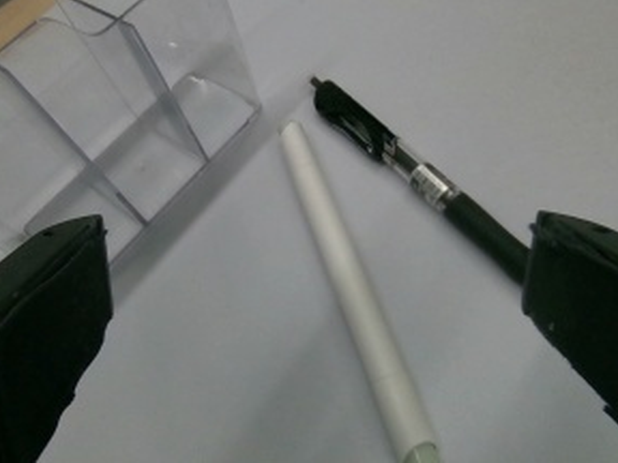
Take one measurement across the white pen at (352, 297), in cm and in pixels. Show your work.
Physical size ≈ 1.4 cm
Edge pixels: (337, 303), (373, 289)
Apparent size = √((373 − 337)² + (303 − 289)²) = 39 px
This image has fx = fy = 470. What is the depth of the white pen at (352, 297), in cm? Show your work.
Depth = focal length × physical size ÷ apparent size = 470 × 1.4 ÷ 39 = 16.9 cm
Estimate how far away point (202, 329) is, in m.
0.181
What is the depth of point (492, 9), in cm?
23.6
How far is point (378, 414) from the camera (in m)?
0.152
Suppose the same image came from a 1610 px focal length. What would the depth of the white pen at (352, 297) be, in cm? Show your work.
Depth = focal length × physical size ÷ apparent size = 1610 × 1.4 ÷ 39 = 57.8 cm
